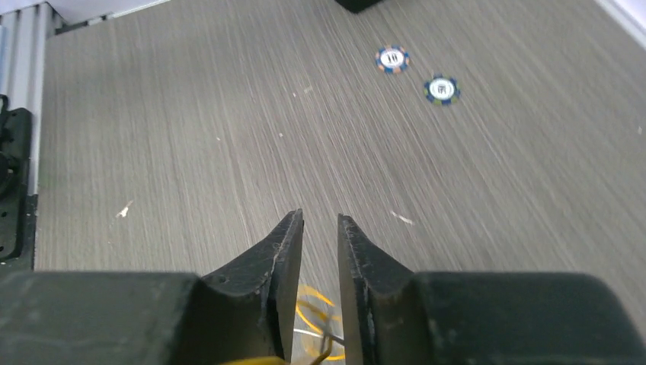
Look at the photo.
Tell me how much more distant the spot at (22, 42) is than the spot at (148, 171). Use a full sentence. The additional distance from the camera to the spot at (22, 42), beyond the spot at (148, 171), is 4.4 in.
how far the spot at (22, 42) from the spot at (263, 153)
Use a full sentence. Measured in 3D, the distance from the spot at (22, 42) to the spot at (263, 153) is 17.0 in.
Which is the more faraway one, the spot at (342, 333) or the spot at (175, 223)? Use a full sentence. When the spot at (342, 333) and the spot at (175, 223) are compared by camera distance, the farther is the spot at (175, 223).
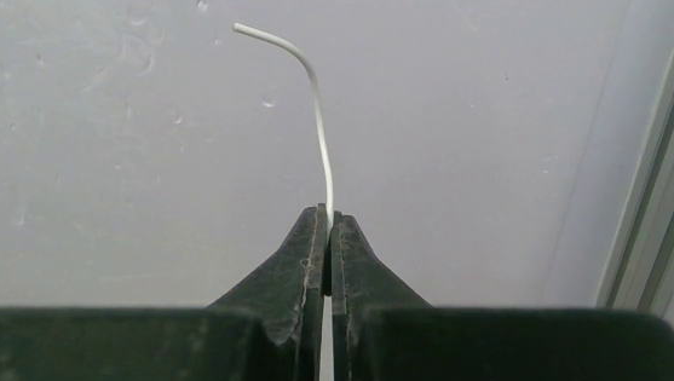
how far the spot at (185, 321) from the spot at (46, 342)
Use a full sentence. Measured in 3D, the distance from the spot at (185, 321) to the spot at (46, 342) is 0.3 in.
Which is the more faraway one, the spot at (545, 192) or the spot at (305, 259)? Use a full sentence. When the spot at (545, 192) and the spot at (305, 259) are compared by camera distance, the farther is the spot at (545, 192).
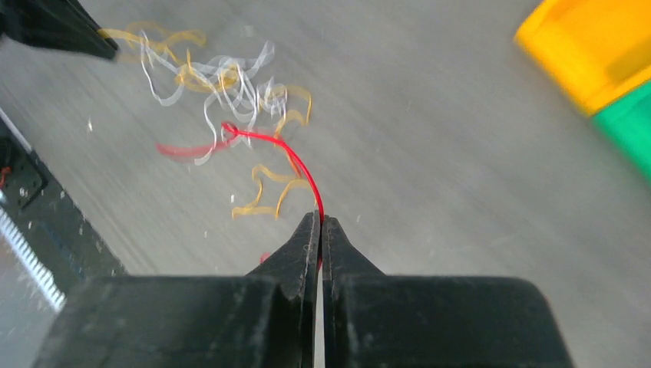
how far the spot at (362, 257) from the spot at (607, 60)
Use a full sentence. Measured in 3D, the distance from the spot at (362, 257) to the spot at (607, 60) is 16.9 in.
Which is the more faraway one, the spot at (205, 21) or the spot at (607, 60)? Use a full sentence. When the spot at (205, 21) and the spot at (607, 60) are compared by camera distance, the farther is the spot at (205, 21).
